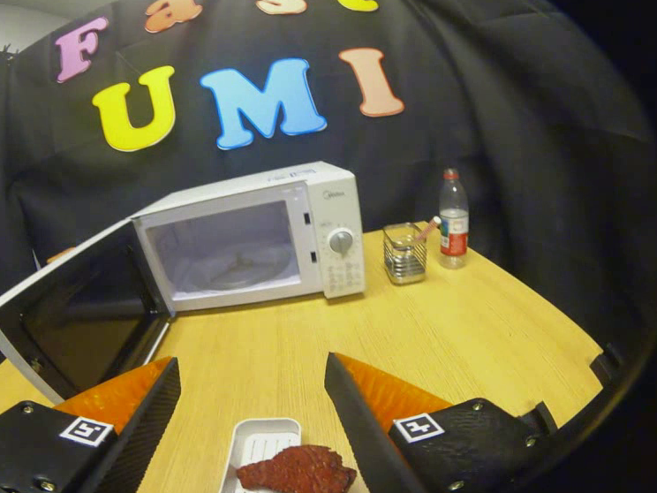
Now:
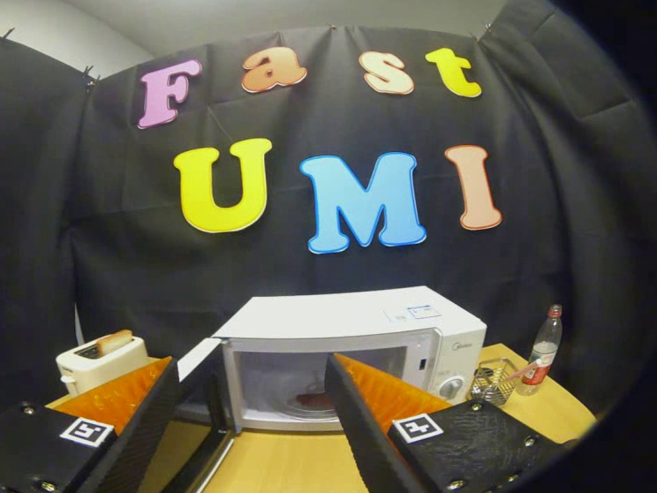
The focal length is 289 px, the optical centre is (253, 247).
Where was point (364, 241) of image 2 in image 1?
[267, 133]
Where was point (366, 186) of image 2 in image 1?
[262, 88]
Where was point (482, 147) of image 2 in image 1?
[377, 49]
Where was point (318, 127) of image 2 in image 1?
[215, 49]
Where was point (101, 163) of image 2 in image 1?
[30, 119]
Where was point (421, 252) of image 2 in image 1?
[325, 139]
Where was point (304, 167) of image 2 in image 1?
[204, 81]
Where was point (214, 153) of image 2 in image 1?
[125, 86]
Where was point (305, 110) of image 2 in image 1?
[202, 38]
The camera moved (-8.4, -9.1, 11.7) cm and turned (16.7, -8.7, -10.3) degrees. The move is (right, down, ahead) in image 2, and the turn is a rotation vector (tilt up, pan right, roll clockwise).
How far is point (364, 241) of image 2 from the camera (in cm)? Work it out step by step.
In image 1: (267, 133)
Lens distortion: too large to triangulate
Depth by eye ≈ 74.2 cm
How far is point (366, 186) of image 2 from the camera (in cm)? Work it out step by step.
In image 1: (262, 88)
Lens distortion: too large to triangulate
Depth by eye ≈ 74.4 cm
